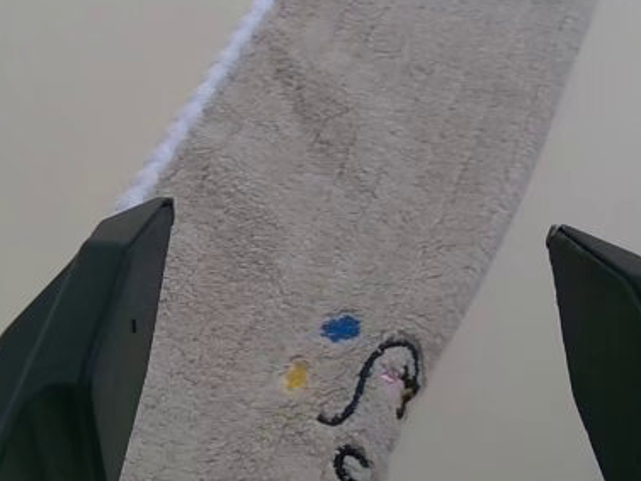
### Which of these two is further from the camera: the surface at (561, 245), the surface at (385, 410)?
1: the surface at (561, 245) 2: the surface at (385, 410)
2

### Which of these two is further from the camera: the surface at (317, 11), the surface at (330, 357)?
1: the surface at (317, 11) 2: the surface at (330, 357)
1

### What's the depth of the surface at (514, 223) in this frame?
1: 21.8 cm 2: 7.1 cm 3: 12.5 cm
1

